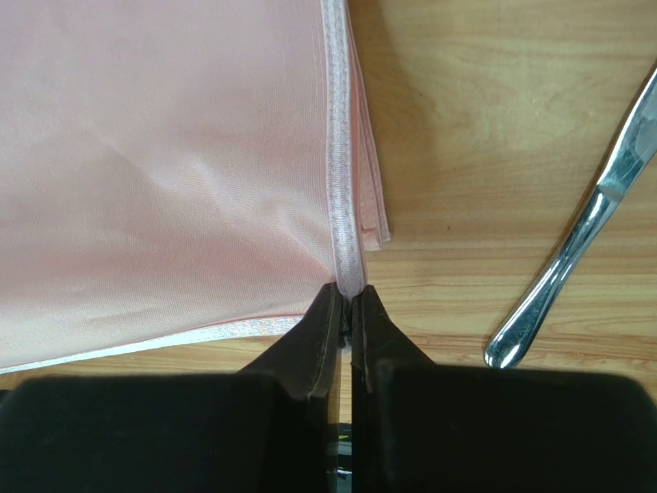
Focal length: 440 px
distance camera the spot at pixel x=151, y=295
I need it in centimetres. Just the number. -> 23.4
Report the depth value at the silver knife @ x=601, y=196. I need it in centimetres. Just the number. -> 16.5
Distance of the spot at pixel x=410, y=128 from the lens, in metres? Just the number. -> 0.174
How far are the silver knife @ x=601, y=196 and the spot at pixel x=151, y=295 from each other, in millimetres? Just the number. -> 214
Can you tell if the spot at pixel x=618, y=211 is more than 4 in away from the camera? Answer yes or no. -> yes
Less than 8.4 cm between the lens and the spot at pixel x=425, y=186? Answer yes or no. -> no
